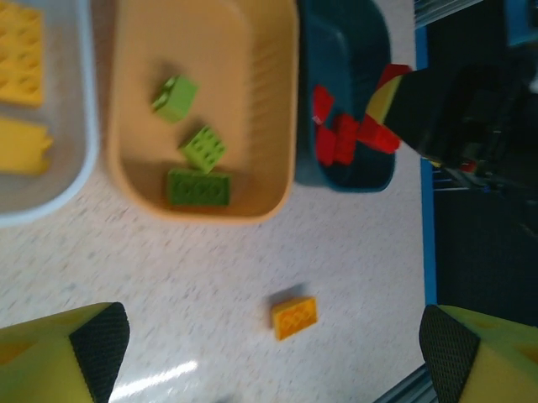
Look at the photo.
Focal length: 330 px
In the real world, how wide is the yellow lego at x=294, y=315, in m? 0.037
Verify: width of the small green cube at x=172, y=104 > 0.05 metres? No
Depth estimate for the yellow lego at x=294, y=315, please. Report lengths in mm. 371
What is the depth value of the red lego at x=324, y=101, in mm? 407
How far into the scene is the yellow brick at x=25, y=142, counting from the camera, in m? 0.205
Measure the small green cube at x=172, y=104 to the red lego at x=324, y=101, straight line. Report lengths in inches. 8.2
